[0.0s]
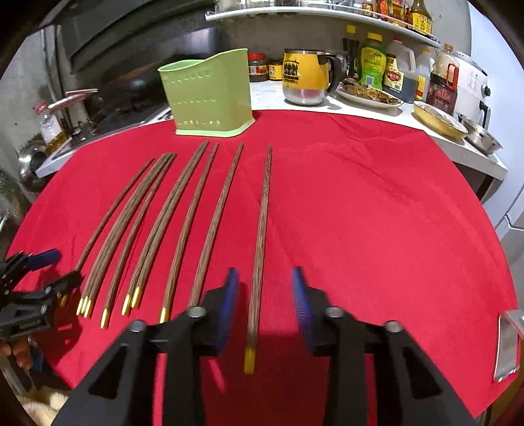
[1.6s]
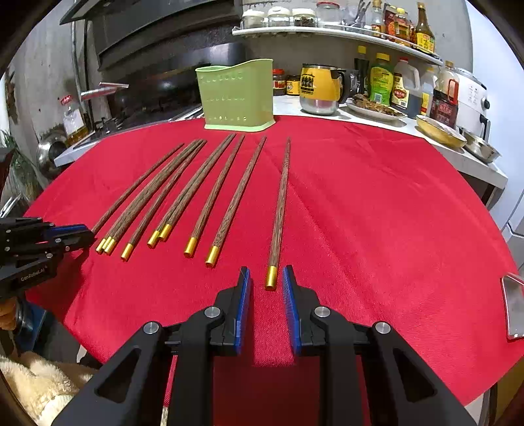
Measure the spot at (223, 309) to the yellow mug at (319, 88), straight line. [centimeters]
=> 48.3 centimetres
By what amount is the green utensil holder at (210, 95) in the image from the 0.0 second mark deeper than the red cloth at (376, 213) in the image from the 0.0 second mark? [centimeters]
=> 6.5 centimetres
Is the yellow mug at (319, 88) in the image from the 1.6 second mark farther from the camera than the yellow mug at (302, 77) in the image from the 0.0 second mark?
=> Yes
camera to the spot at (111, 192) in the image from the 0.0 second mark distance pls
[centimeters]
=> 23.2 centimetres
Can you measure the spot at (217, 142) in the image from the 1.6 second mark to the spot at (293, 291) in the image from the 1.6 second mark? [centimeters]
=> 29.3 centimetres
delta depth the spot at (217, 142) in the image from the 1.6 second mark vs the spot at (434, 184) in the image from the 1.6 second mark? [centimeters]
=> 10.4 centimetres
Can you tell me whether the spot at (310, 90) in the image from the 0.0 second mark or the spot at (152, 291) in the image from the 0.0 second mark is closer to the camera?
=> The spot at (152, 291) in the image from the 0.0 second mark
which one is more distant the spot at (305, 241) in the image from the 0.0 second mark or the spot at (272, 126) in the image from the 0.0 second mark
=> The spot at (272, 126) in the image from the 0.0 second mark
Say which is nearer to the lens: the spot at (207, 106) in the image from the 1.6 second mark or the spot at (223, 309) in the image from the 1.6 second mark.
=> The spot at (223, 309) in the image from the 1.6 second mark
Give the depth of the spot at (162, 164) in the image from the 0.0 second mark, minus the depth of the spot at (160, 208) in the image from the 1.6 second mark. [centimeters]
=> 6.0 centimetres
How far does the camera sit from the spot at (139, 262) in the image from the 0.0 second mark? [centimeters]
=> 15.1 centimetres
